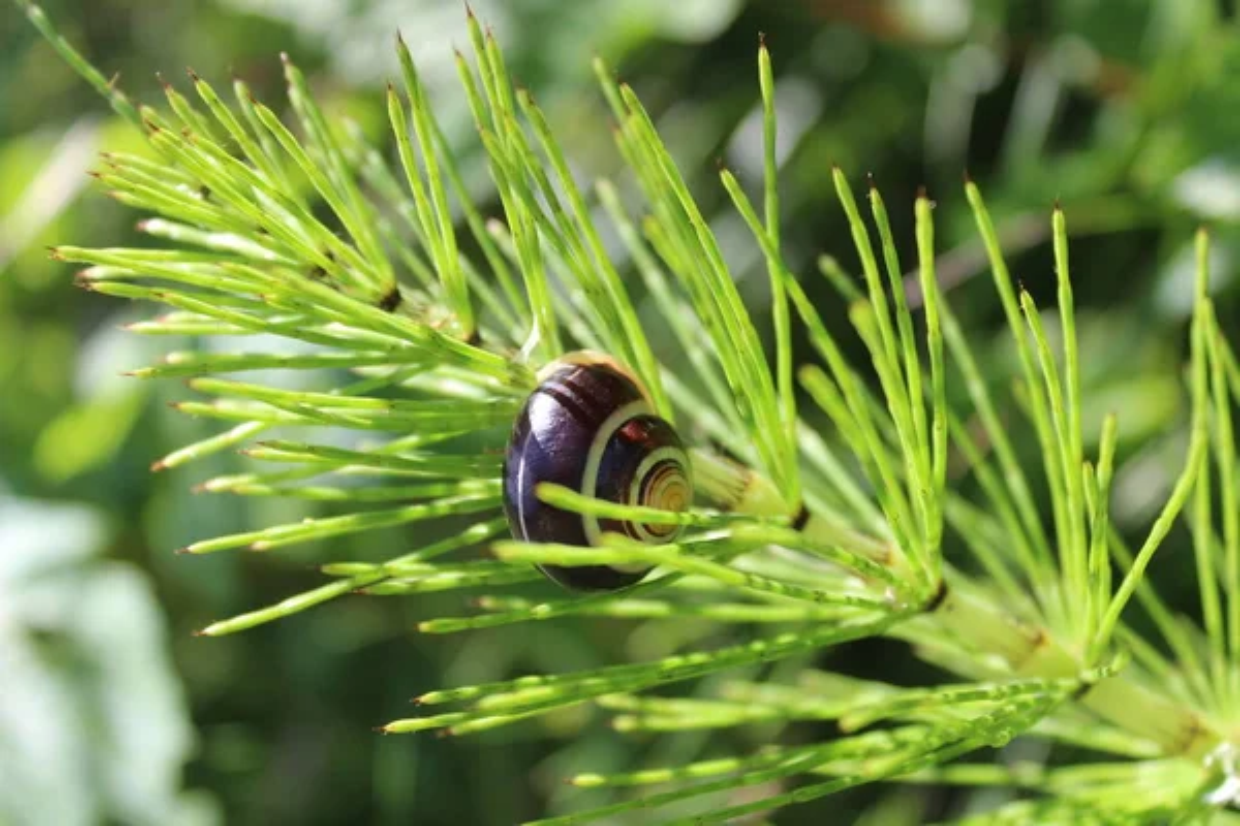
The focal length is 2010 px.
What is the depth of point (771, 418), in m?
0.17
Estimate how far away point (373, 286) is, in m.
0.18
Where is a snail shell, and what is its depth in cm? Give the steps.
Position in the image: (592, 463)
Opposite edges: (583, 352), (602, 589)
Span in the image = √((602 - 583)² + (589 - 352)²) = 238 px
Real span ≈ 2.0 cm
Distance = focal length · real span / span in the image = 2010 · 2.0 / 238 = 16.9 cm
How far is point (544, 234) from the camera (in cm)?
17.3
